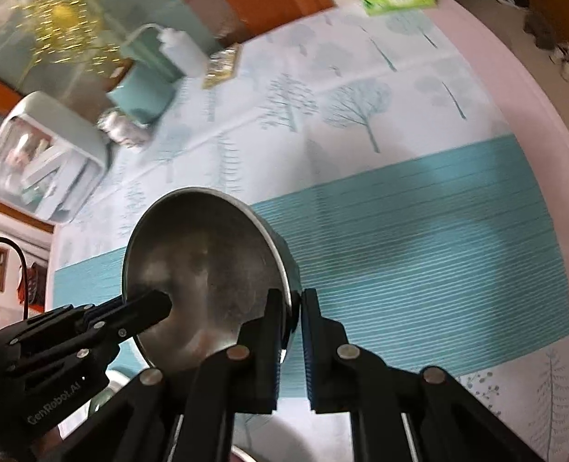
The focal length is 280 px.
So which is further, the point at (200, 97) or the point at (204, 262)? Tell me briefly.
The point at (200, 97) lies farther out.

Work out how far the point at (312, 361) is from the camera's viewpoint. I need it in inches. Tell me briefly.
About 3.1 inches from the camera.

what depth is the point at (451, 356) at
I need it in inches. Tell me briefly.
I'd say 8.3 inches.

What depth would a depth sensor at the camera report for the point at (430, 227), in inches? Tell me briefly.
Looks like 10.0 inches.

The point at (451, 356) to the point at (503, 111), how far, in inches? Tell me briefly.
Close to 11.4 inches.

